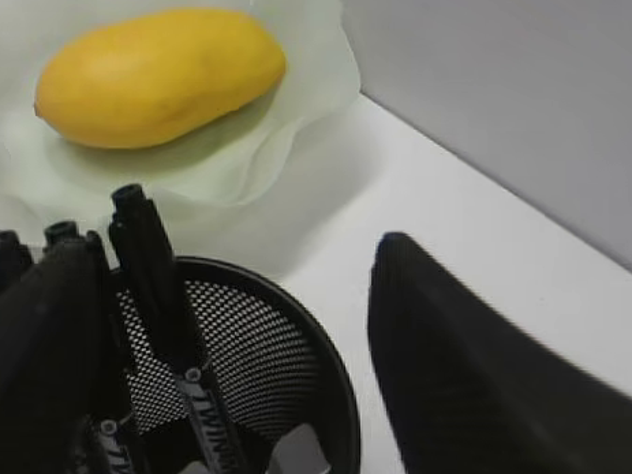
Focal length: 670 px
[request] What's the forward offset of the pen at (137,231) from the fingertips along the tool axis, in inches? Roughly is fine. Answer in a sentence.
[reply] To be level with the pen at (137,231), the gripper must still advance 1 in.
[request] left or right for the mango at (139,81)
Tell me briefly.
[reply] Measured against the claw, the mango at (139,81) lies left.
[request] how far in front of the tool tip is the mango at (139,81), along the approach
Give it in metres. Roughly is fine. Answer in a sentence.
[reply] Moving straight along its axis, the tool tip reaches the level of the mango at (139,81) after 0.19 m.
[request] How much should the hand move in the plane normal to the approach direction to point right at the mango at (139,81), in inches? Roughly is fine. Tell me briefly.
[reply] Go 2 in left and 1 in down.
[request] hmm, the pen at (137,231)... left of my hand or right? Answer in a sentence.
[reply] Horizontally, the pen at (137,231) is offset from the gripper to the left.
